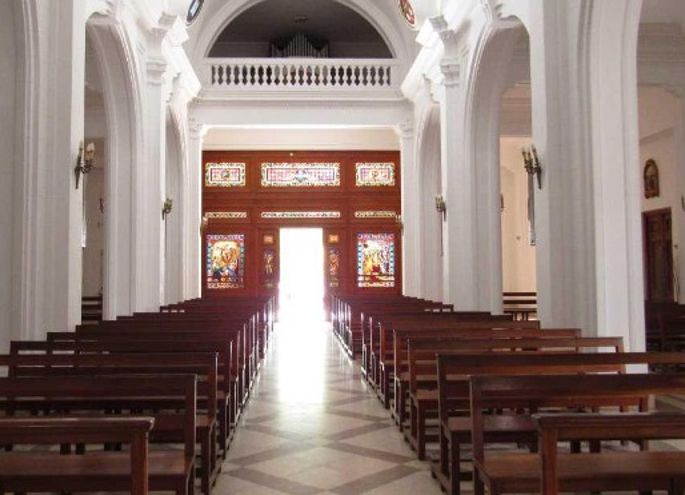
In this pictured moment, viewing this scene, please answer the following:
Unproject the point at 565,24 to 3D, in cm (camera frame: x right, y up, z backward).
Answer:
(196, 196, -662)

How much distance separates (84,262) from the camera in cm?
1730

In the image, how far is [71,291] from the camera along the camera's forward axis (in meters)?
6.57

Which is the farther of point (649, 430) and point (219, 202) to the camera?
point (219, 202)

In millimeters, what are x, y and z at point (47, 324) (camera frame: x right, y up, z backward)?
(-2542, -665, -6414)

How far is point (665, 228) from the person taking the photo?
44.2 feet

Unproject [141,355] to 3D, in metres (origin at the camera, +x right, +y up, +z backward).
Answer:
(-1.07, -0.57, -3.98)

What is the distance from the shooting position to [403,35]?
16.5 m

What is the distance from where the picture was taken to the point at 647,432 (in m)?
2.44

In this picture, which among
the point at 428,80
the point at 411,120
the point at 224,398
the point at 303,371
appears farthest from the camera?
the point at 411,120

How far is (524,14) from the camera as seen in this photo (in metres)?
7.70

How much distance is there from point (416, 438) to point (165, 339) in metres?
1.82

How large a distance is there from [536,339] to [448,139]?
6817 mm

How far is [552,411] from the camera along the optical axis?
5.14 meters

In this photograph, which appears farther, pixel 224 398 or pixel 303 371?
pixel 303 371

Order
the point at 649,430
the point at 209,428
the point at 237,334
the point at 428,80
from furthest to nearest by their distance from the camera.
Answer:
the point at 428,80 > the point at 237,334 > the point at 209,428 > the point at 649,430

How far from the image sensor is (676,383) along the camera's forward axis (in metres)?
3.18

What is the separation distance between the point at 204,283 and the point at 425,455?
13697 mm

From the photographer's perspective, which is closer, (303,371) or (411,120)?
(303,371)

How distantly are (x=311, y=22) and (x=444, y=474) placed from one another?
628 inches

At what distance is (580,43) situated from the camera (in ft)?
20.8

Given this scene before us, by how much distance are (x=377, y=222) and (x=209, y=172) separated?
425cm

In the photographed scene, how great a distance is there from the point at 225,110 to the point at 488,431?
13.1 metres
